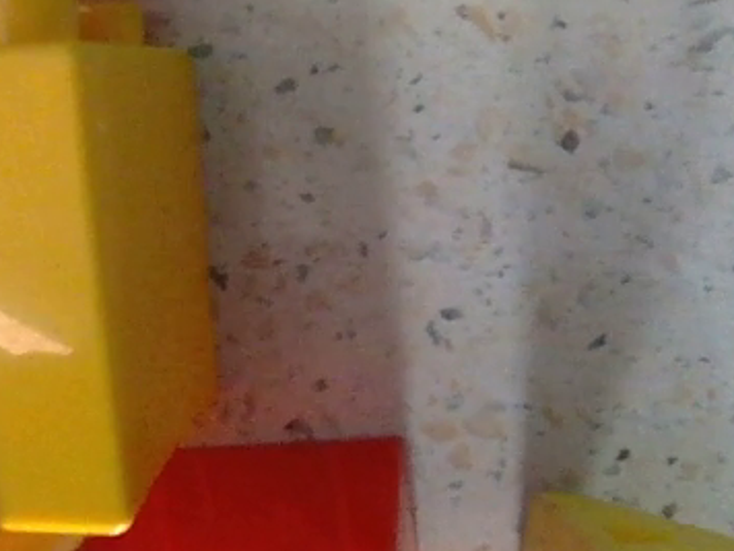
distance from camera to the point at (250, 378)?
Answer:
9.3 centimeters.
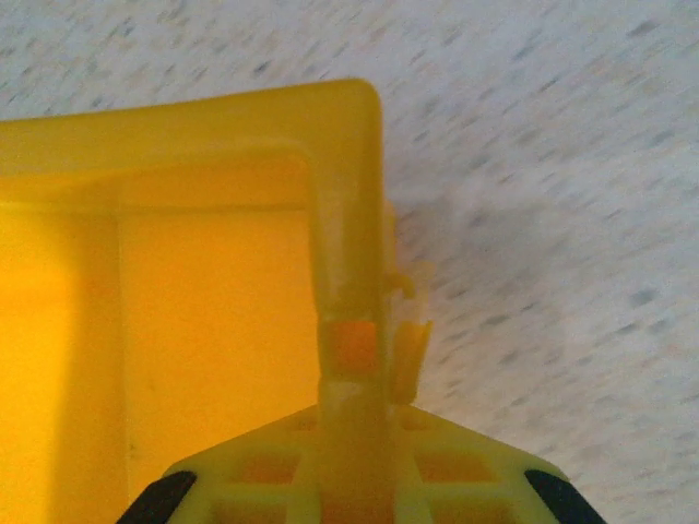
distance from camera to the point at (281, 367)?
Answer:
14.2 centimeters.
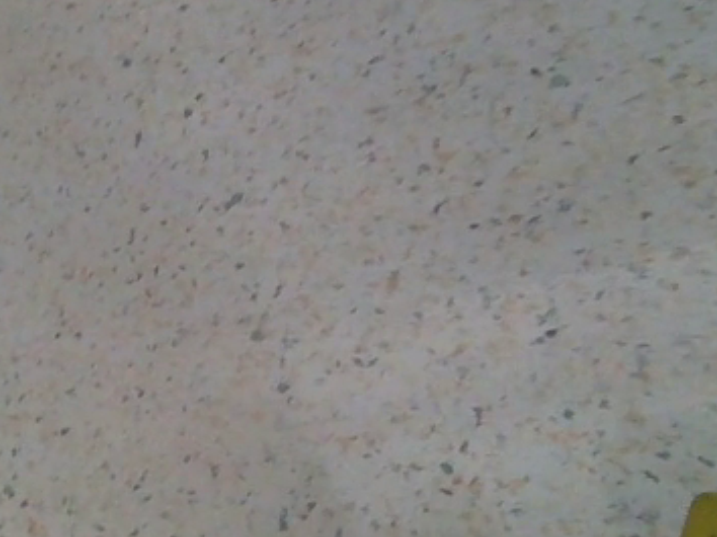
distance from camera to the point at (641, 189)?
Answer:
20.9 centimeters.
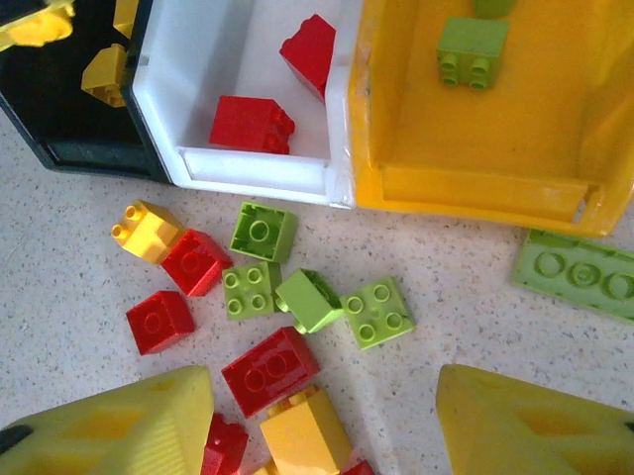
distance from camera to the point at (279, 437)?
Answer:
20.6 centimeters.
